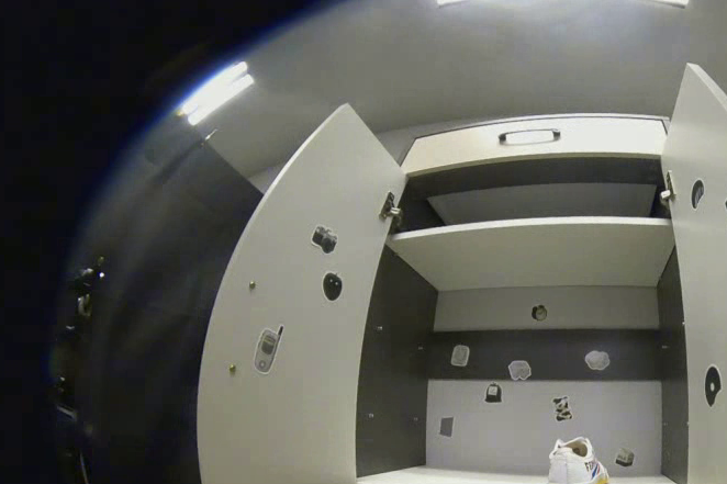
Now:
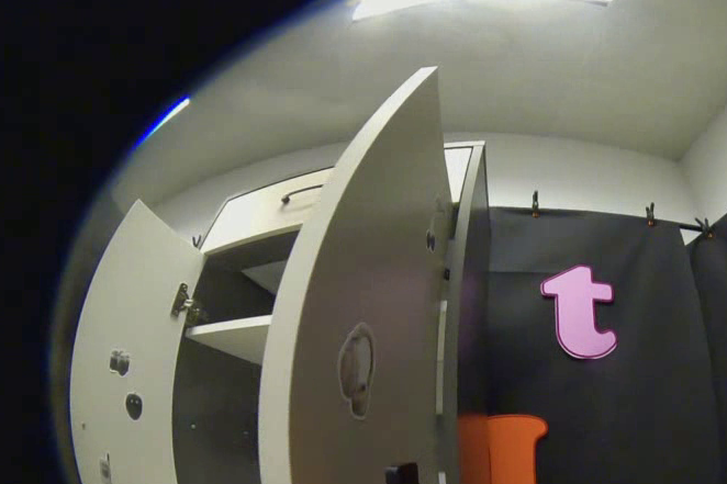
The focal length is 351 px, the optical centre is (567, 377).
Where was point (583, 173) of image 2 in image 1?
hidden
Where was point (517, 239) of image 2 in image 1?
hidden
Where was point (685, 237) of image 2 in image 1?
out of view
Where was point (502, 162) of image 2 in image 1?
hidden
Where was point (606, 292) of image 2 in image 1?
out of view
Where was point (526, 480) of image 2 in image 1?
hidden
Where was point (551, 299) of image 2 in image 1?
hidden
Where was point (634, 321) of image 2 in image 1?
out of view
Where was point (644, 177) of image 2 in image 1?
out of view
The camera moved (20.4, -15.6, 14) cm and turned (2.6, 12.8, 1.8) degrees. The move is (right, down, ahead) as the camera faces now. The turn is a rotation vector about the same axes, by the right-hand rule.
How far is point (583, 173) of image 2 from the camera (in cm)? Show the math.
In image 1: hidden, so can't triangulate
Depth by eye ≈ 142.2 cm
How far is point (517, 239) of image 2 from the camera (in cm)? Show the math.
In image 1: hidden, so can't triangulate
Depth by eye ≈ 87.6 cm
